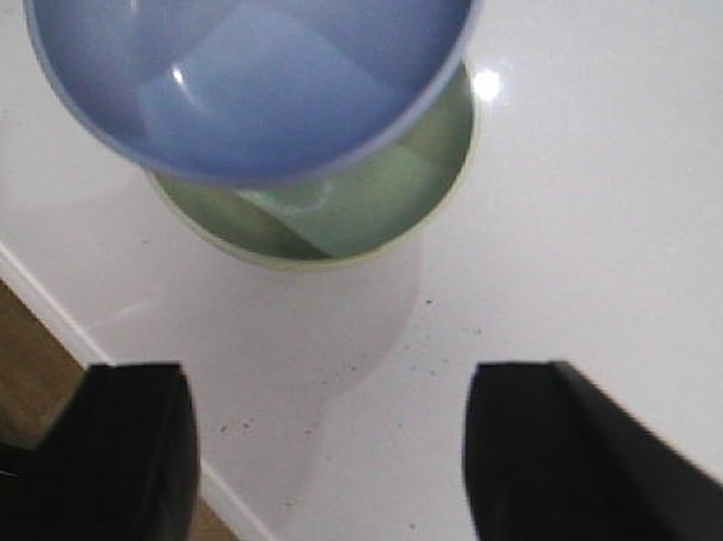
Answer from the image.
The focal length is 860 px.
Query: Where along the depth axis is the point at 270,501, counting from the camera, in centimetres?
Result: Close to 33.9 centimetres.
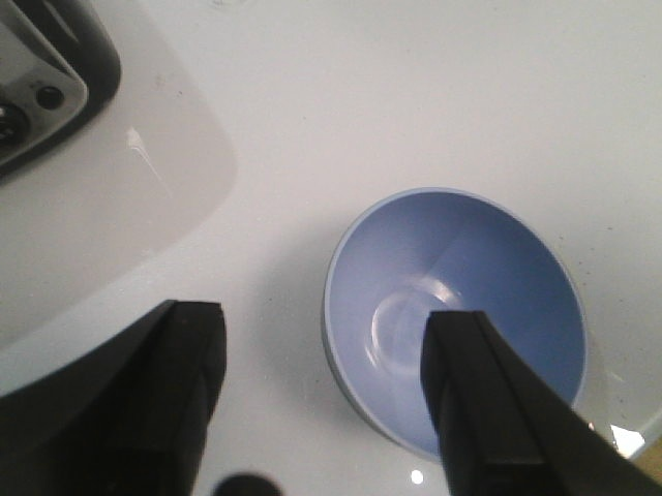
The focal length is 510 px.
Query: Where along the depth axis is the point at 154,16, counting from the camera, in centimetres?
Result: Close to 37.8 centimetres.
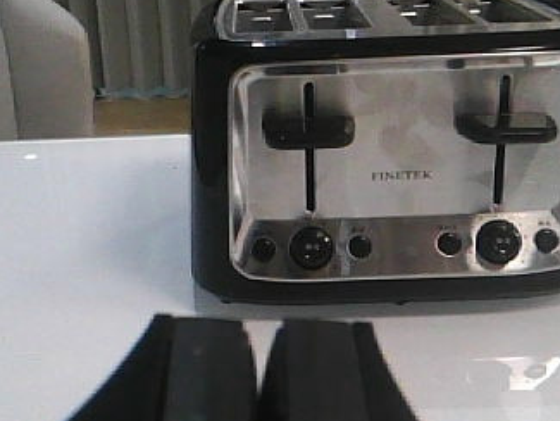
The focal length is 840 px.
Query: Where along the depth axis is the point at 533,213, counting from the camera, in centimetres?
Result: Close to 52.5 centimetres.
